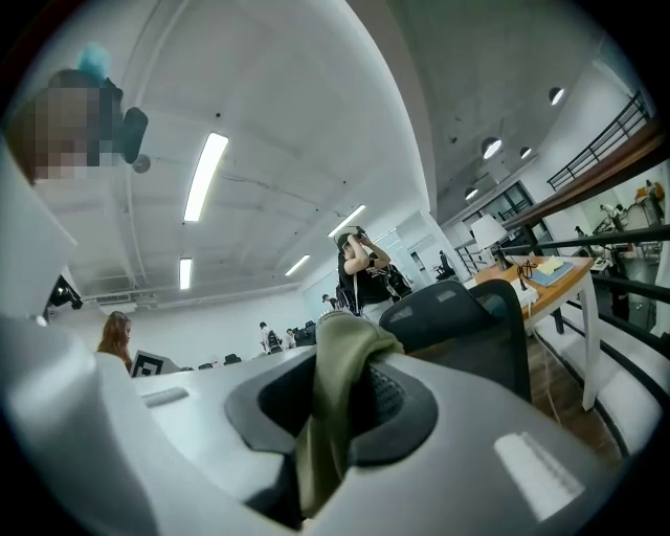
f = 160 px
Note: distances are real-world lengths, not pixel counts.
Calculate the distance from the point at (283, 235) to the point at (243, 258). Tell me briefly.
They're about 1.49 m apart.

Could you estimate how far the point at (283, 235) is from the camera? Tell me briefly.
4.60 m.

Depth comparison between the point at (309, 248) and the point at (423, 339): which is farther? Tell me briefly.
The point at (309, 248).

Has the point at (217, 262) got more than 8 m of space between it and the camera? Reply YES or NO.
NO

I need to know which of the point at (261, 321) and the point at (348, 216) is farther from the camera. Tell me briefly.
Farther: the point at (261, 321)

